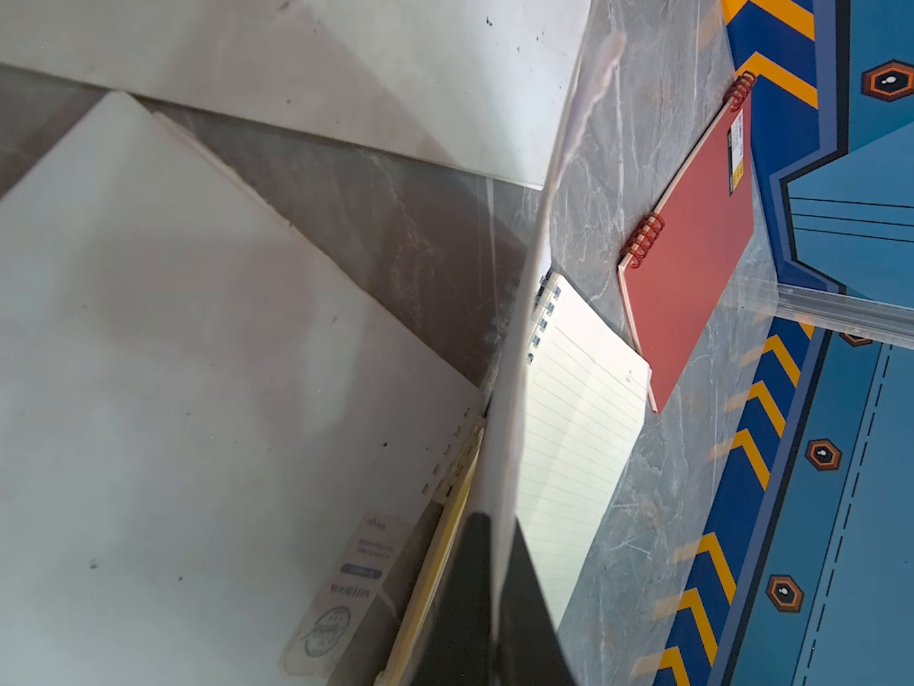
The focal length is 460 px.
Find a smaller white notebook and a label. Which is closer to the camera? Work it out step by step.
Smaller white notebook: at (587, 378), depth ≈ 31.9 cm
Label: at (316, 646), depth ≈ 19.4 cm
Compare the depths: 19.4 < 31.9
Closer to the camera: label
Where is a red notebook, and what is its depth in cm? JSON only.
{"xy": [682, 250], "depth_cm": 40.2}
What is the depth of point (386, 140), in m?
0.169
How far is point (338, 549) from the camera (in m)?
0.194
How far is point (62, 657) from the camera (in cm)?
13.0
